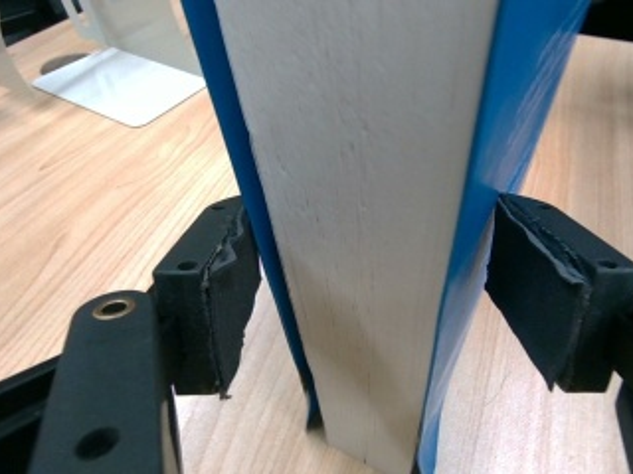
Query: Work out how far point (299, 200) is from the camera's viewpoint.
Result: I'd estimate 0.082 m.
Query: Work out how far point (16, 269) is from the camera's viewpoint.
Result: I'd estimate 0.244 m.
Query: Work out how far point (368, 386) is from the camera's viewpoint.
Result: I'd estimate 0.127 m.
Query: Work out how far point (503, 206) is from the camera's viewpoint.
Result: I'd estimate 0.093 m.
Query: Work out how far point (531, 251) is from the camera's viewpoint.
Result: I'd estimate 0.083 m.
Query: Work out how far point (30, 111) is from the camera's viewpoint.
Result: I'd estimate 0.353 m.
